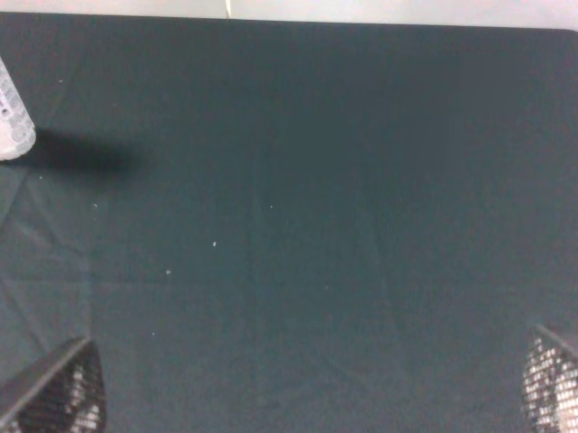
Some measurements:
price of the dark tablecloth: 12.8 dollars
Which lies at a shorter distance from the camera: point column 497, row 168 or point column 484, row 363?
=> point column 484, row 363
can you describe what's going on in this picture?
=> it's a view down onto a dark, mostly bare cloth surface with a few light specks on it. two textured gripper fingers show at the bottom corners, and part of a whitish object pokes in at the upper left. there's a pale strip along the top edge.
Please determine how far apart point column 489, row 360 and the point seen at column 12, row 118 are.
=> 427 mm
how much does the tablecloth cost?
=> the tablecloth costs 12.8 dollars.
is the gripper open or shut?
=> it's open, with its fingers spread wide apart.
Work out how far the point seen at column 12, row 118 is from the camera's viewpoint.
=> 472 mm
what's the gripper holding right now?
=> nothing that i can see
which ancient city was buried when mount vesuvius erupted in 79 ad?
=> pompeii was buried by that eruption, along with nearby towns like herculaneum.
